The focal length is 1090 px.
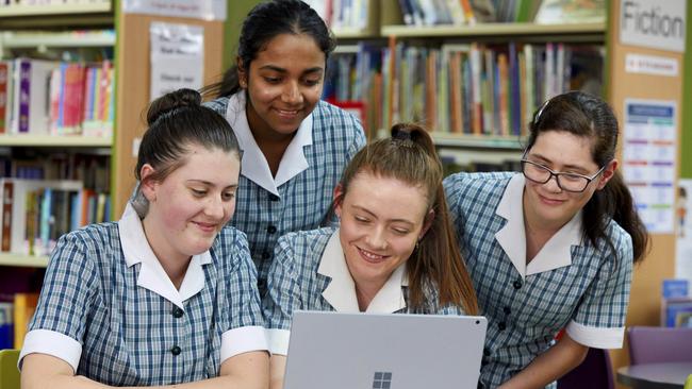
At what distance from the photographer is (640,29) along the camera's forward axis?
409 centimetres

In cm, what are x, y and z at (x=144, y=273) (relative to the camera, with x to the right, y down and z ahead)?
(-37, 14, 199)

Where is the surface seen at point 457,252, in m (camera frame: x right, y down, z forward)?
(0.23, 0.12, 2.24)

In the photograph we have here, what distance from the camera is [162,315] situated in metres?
2.00

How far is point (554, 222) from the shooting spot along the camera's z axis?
2305mm

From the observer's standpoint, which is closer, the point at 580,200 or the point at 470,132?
the point at 580,200

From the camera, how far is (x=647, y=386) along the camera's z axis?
3264 millimetres

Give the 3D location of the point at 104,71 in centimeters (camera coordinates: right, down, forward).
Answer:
(-87, -45, 395)

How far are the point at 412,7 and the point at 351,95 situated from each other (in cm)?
47

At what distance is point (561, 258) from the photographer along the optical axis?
2.33 m

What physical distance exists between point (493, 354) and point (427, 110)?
7.74ft

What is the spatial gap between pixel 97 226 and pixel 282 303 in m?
0.38

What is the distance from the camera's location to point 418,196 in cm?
215

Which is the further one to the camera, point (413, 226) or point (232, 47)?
point (232, 47)

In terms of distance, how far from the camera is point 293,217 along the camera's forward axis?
247 centimetres

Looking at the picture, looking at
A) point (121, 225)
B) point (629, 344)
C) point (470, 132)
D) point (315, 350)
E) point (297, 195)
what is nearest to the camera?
point (315, 350)

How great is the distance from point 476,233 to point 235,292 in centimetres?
61

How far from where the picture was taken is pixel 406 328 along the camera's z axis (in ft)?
5.42

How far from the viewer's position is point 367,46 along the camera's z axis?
485 cm

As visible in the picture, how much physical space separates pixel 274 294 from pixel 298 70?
1.61 ft

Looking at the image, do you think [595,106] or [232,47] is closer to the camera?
[595,106]

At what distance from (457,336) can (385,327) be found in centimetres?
12

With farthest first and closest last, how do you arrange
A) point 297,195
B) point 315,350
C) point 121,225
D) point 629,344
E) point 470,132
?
1. point 470,132
2. point 629,344
3. point 297,195
4. point 121,225
5. point 315,350
